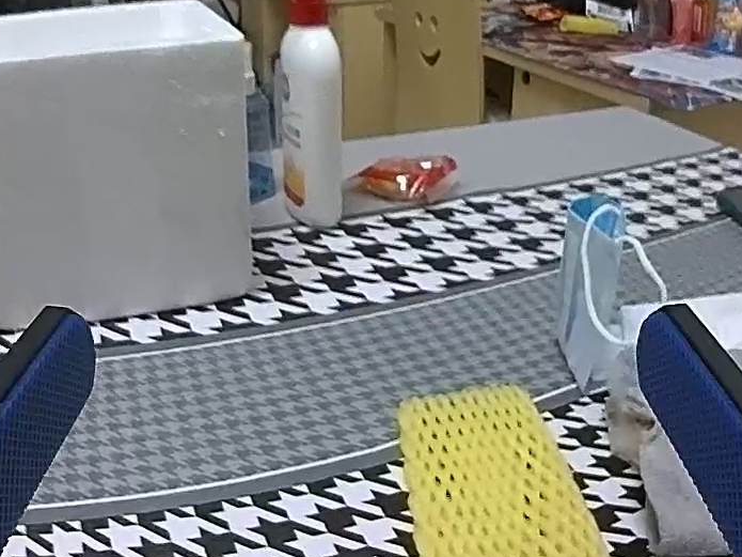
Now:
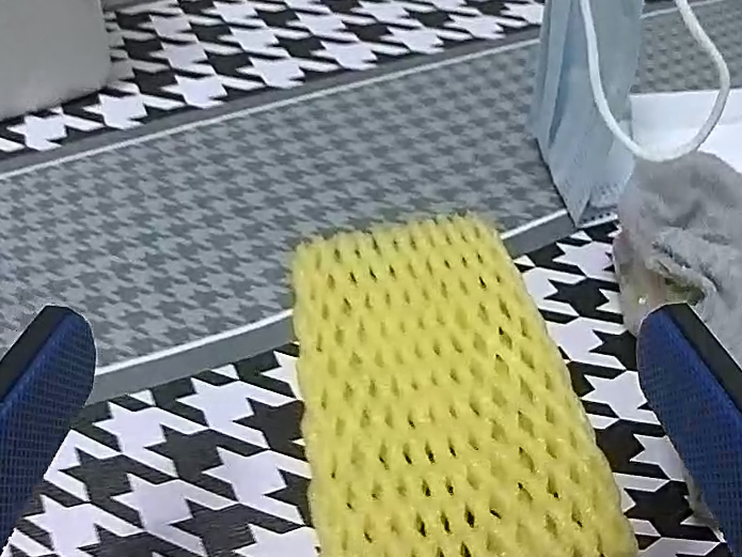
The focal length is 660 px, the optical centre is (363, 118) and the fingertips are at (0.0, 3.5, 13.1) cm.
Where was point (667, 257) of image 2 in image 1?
[634, 403]
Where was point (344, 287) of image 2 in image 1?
[432, 424]
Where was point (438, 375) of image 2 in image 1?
[492, 473]
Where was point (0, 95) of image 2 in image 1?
[169, 292]
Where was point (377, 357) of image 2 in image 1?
[454, 462]
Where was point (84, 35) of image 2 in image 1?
[237, 256]
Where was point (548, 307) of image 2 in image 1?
[562, 441]
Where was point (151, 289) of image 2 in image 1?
[301, 427]
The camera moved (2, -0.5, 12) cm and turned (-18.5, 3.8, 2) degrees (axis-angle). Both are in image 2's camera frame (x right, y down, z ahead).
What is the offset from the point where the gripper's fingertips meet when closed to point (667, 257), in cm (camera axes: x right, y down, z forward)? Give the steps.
Match in image 1: (634, 403)
Lens distortion: too large to triangulate
Depth by eye ≈ 16.3 cm
Right of the camera ≈ 8.3 cm
Down from the camera ≈ 3.8 cm
From the fingertips = (right, down, depth) − fingertips = (8.3, 3.8, 16.3) − (0.0, 3.5, 13.1) = (8.3, 0.3, 3.2) cm
Between the fingers? no
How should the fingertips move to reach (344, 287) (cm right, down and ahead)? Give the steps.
Match in image 1: (432, 424)
Lens distortion: too large to triangulate
Depth by eye ≈ 17.8 cm
Right of the camera = (x − centre x) × depth ÷ focal length = (344 − 363) × 17.8 ÷ 660 = -0.5 cm
Down from the camera = (y − centre y) × depth ÷ focal length = (287 − 118) × 17.8 ÷ 660 = 4.6 cm
From the fingertips = (right, down, depth) − fingertips = (-0.5, 4.6, 17.8) − (0.0, 3.5, 13.1) = (-0.5, 1.1, 4.7) cm
Between the fingers? no
